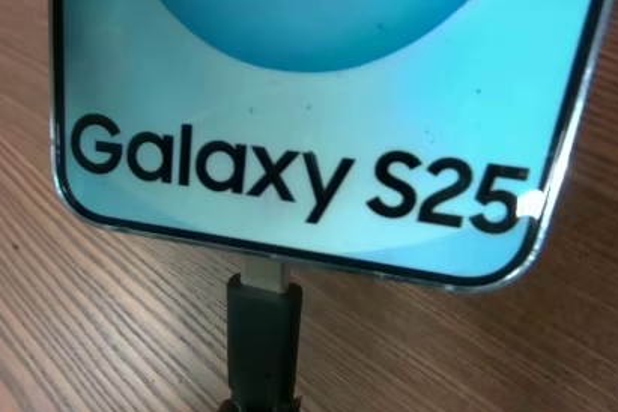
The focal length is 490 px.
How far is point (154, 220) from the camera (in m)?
0.074
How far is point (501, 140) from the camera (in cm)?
6.0
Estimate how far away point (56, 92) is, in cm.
7.3
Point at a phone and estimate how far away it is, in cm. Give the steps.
Position in the image: (310, 118)
Endpoints: (51, 131), (575, 131)
Apparent span = 575 - 51 = 524 px
Actual span ~ 7.2 cm
Depth = focal length * actual span / apparent span = 490 * 7.2 / 524 = 6.7 cm
